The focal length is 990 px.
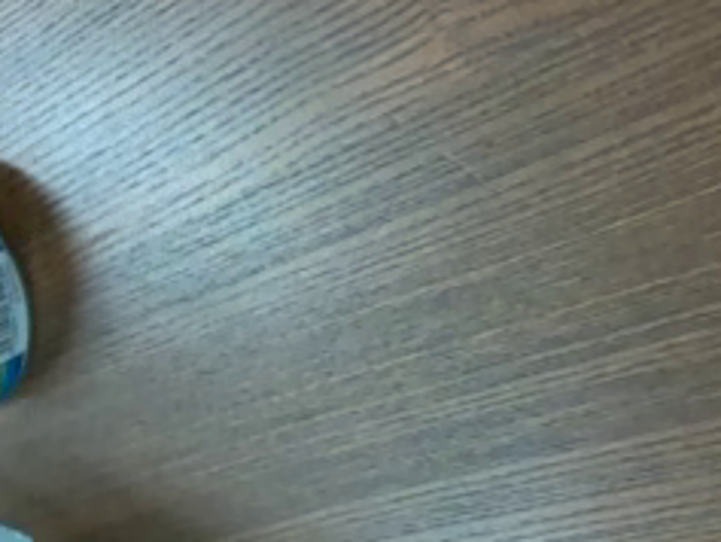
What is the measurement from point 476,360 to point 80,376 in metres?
0.117

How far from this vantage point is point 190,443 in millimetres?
273

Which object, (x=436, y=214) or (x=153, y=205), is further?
(x=153, y=205)

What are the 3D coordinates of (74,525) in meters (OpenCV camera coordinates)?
(-0.084, 0.075, 0.300)

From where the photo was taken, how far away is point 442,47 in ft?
0.694

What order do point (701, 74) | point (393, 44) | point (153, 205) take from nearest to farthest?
point (701, 74) < point (393, 44) < point (153, 205)

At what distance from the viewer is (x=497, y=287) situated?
0.223 meters

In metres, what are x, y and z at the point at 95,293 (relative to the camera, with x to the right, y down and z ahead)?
(-0.071, 0.006, 0.270)

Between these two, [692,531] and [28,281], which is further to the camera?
[28,281]

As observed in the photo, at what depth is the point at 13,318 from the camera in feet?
0.888

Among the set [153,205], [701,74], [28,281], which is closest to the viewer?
[701,74]

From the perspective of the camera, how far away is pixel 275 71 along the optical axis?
0.229m

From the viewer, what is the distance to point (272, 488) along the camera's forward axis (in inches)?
10.46

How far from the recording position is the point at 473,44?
0.685 ft

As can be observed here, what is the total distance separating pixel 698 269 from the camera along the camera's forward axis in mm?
204

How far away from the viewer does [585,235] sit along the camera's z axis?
0.694ft

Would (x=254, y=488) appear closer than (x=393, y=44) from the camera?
No

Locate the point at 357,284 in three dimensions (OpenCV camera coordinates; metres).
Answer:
(0.000, 0.003, 0.237)

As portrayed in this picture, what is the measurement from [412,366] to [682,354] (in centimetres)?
6.4

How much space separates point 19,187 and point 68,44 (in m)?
0.044

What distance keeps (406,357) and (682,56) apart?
0.095 metres

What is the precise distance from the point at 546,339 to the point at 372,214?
4.9 centimetres

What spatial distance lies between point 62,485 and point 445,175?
15.6cm
